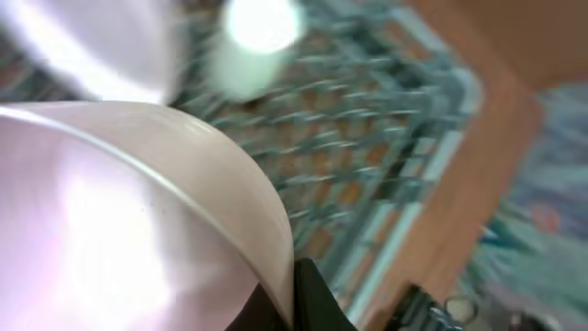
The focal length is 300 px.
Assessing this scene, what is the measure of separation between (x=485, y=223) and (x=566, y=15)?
1.002ft

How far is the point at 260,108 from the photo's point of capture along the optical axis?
1.150 feet

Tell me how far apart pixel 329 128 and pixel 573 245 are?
434 mm

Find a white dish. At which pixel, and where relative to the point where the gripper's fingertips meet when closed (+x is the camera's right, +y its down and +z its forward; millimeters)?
(138,229), offset (-60, -9, 21)

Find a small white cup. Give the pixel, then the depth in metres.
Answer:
[262, 33], 0.364 metres

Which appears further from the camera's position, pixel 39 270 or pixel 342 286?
pixel 342 286

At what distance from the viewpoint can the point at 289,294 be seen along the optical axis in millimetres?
70

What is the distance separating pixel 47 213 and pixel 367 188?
32.5 centimetres

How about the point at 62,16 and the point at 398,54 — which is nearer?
the point at 62,16

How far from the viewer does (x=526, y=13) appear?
16.89 inches

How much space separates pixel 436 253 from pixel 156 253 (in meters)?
0.39

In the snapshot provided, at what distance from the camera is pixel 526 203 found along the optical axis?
46.2 centimetres

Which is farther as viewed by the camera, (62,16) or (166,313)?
(62,16)

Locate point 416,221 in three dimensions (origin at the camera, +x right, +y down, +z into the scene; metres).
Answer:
(0.168, 0.076, 0.398)

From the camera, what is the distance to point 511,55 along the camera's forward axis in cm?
47.8

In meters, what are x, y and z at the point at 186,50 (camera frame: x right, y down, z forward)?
(-0.119, -0.129, 0.335)

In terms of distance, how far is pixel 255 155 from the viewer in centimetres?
34.0

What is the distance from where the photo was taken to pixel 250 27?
0.36m

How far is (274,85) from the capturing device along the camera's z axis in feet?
1.18
